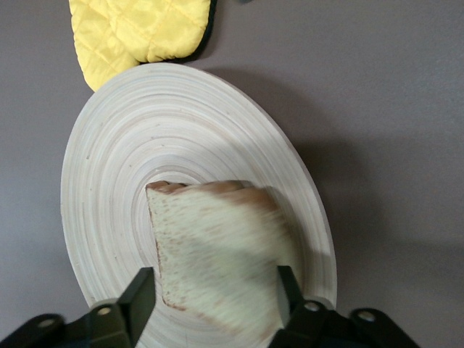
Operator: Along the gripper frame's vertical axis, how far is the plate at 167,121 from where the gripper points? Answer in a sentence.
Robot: It's 0.096 m up in the gripper's frame.
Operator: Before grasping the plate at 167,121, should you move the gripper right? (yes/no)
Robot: No.
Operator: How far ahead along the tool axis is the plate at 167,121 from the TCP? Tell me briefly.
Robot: Approximately 0.083 m.
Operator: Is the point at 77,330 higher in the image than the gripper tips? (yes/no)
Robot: No.
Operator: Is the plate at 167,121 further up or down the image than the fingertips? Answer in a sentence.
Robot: The plate at 167,121 is further up in the image.
